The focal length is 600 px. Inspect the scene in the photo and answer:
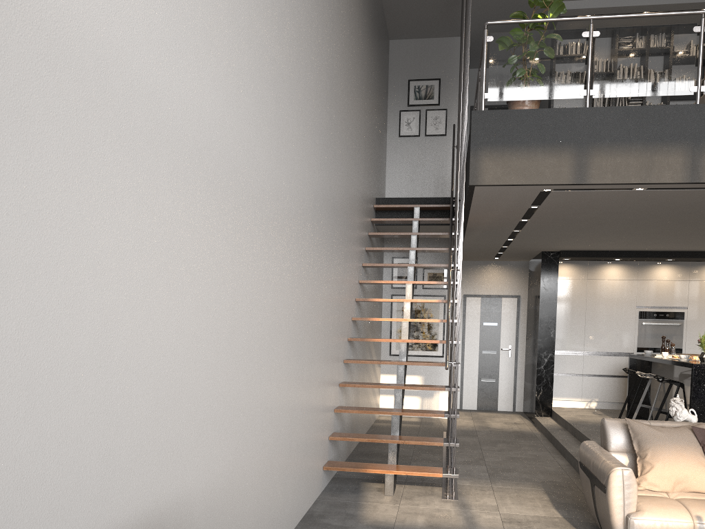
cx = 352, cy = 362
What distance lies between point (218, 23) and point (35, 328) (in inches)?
71.0

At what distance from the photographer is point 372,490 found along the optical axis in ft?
17.6

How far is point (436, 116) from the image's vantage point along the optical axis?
9431mm

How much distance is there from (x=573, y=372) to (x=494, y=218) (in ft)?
13.0

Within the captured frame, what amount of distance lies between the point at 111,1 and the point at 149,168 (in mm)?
496

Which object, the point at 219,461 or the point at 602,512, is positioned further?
the point at 602,512

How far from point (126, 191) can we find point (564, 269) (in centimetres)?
854

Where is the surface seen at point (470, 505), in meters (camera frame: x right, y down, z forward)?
(0.98, 1.19, 4.99)

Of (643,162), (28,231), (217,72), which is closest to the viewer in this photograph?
(28,231)

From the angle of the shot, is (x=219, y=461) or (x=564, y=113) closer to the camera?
(x=219, y=461)

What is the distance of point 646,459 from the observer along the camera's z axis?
419cm

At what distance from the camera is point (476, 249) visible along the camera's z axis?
29.9 ft

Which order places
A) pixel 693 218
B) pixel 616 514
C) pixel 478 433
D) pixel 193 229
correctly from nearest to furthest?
pixel 193 229 < pixel 616 514 < pixel 693 218 < pixel 478 433

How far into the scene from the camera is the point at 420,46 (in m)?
9.42

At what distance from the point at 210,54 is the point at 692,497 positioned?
3918 mm

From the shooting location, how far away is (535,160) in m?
4.88

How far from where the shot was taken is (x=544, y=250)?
901 centimetres

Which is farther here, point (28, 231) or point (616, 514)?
point (616, 514)

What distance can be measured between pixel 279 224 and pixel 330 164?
1.72m

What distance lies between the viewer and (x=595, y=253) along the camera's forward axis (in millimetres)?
8905

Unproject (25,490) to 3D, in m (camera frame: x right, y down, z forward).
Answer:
(-0.82, 0.32, 1.52)

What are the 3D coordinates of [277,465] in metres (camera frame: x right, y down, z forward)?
(-0.48, 0.65, 3.84)

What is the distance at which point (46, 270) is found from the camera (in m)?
1.57
